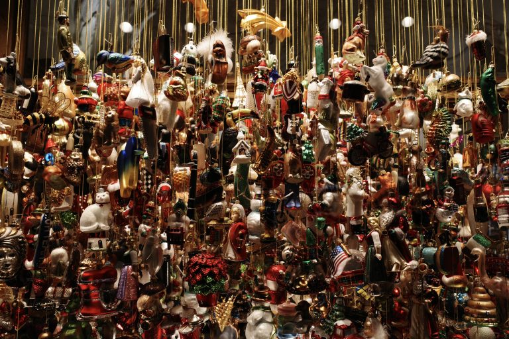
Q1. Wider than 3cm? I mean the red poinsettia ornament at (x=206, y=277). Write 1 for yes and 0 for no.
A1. 1

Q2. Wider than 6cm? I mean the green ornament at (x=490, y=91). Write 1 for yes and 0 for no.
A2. 0

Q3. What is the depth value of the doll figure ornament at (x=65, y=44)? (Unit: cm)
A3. 151cm

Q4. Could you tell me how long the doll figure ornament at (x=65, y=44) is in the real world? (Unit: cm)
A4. 16cm

